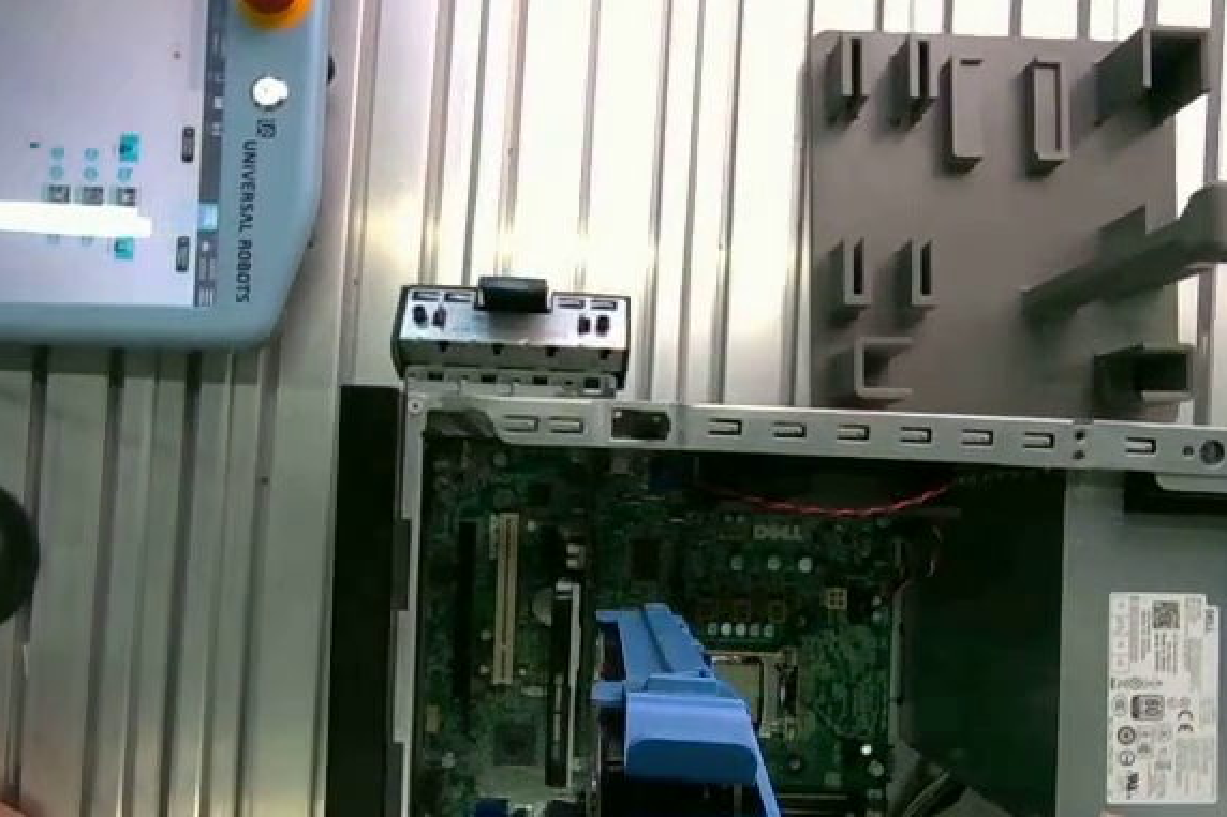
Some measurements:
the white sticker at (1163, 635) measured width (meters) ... 0.04
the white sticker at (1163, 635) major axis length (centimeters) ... 8
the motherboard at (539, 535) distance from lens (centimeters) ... 43
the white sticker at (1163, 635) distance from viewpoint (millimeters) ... 309
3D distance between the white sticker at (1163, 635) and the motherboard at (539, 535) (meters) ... 0.27
